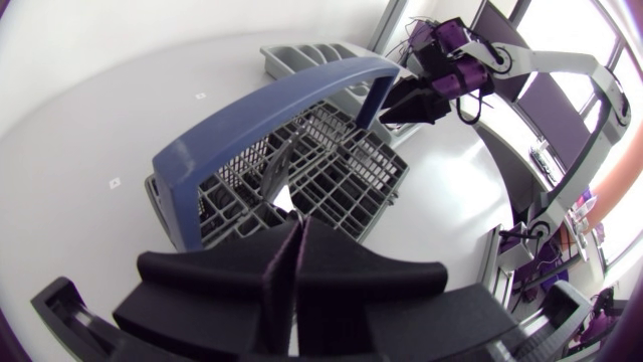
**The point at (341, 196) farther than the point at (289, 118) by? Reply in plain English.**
The gap is 10.1 cm.

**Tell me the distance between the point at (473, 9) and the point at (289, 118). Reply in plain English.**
Looks like 229.1 cm.

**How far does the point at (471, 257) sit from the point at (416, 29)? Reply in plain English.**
Close to 133.9 cm.

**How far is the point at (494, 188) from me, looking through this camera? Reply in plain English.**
Roughly 50.6 cm from the viewpoint.

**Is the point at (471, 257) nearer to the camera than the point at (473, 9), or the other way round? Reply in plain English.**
The closer one is the point at (471, 257).

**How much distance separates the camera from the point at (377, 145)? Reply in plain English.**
I'd say 24.8 cm.

